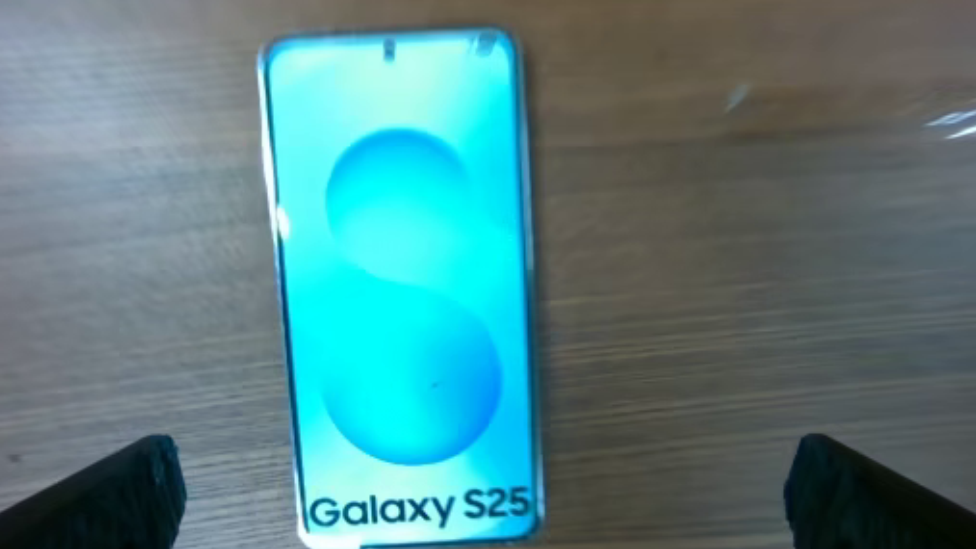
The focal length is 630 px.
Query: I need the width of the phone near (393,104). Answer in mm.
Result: Around 71 mm across.
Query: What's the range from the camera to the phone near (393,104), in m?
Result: It's about 0.172 m away.
